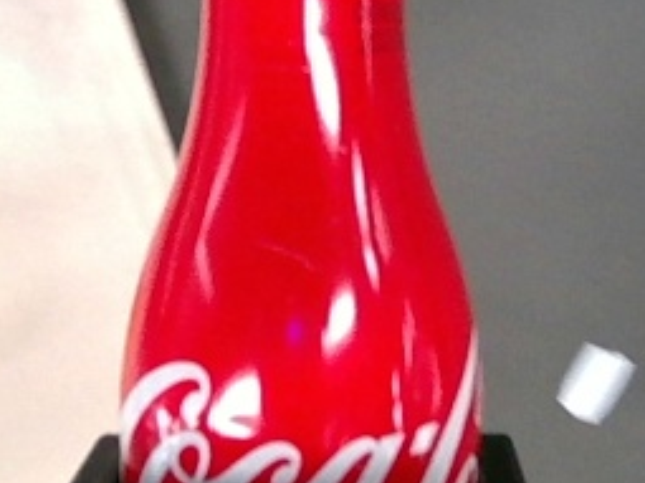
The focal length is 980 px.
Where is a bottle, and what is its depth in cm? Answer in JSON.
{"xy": [299, 372], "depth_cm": 11.9}
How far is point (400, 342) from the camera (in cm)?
12.3
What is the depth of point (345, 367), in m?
0.120
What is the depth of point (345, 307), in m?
0.121
